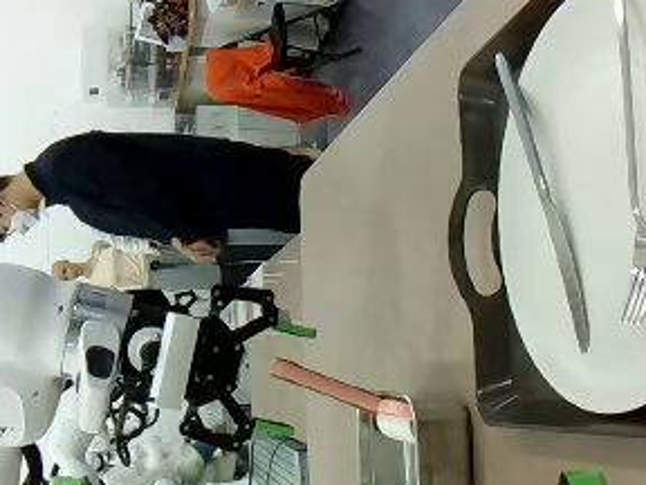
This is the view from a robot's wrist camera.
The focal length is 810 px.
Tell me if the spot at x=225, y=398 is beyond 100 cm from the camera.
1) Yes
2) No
2)
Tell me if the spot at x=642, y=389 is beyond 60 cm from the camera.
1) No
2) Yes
1)
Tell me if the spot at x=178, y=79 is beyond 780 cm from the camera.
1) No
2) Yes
1)
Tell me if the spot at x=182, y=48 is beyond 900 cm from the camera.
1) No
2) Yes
1)
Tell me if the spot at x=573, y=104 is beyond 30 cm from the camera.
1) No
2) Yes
2)
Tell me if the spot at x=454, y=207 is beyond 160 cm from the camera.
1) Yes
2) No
2)
